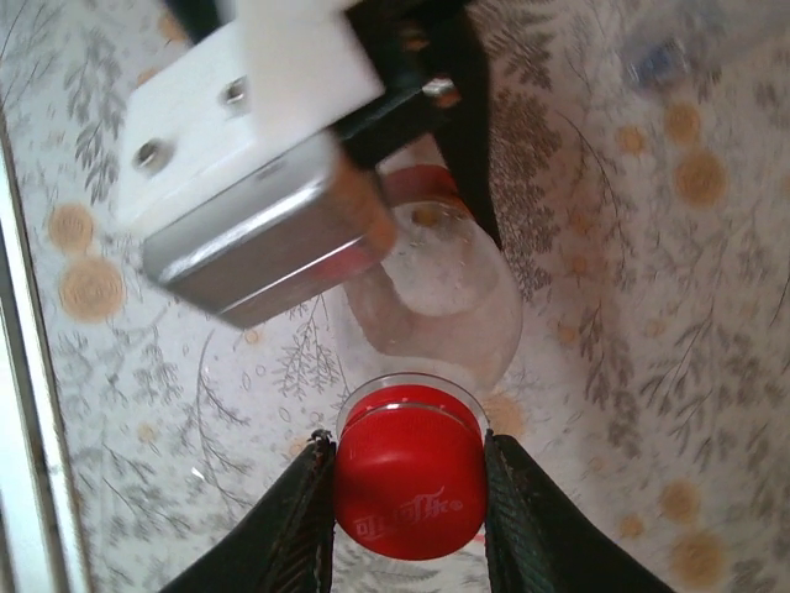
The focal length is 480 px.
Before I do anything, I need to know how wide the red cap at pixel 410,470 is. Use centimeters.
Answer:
2.7 centimeters
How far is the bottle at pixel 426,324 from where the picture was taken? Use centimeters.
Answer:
13.8 centimeters
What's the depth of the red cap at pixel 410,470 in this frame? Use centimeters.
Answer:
8.2 centimeters
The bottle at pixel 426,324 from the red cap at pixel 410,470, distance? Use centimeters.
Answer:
6.0 centimeters
